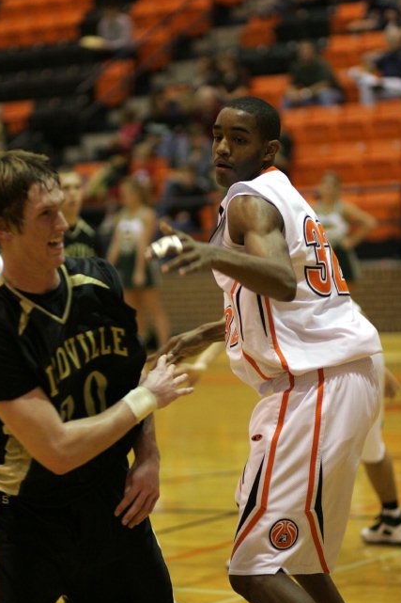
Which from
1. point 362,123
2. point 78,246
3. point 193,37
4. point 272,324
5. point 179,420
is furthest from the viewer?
point 193,37

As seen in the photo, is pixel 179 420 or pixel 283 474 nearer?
pixel 283 474

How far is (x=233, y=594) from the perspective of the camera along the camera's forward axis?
16.5 feet

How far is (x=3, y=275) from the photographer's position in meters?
2.95

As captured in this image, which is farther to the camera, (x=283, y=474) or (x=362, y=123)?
(x=362, y=123)

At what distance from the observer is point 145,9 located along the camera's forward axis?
70.2 ft

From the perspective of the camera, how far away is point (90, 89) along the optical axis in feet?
68.0

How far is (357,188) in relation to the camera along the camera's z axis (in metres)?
15.1

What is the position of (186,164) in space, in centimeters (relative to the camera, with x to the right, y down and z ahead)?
(-21, -200, 1689)

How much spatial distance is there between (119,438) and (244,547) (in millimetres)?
615

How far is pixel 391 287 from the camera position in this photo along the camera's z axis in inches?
570

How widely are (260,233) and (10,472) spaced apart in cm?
93

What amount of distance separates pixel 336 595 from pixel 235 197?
129 cm

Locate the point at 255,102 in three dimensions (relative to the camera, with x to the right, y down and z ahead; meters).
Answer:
(0.17, -0.62, 3.59)

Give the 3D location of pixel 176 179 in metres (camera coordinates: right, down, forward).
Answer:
(-0.35, -1.75, 16.60)

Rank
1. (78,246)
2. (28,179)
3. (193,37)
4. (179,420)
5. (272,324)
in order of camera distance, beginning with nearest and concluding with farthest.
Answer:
(28,179) → (272,324) → (78,246) → (179,420) → (193,37)

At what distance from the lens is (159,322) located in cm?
1416

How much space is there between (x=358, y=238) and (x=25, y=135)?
341 inches

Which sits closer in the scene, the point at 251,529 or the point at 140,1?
the point at 251,529

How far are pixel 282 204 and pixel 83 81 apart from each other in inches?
708

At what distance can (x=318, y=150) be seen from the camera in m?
16.8

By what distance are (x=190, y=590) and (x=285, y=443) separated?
1.92 m

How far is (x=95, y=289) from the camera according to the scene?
3040 mm
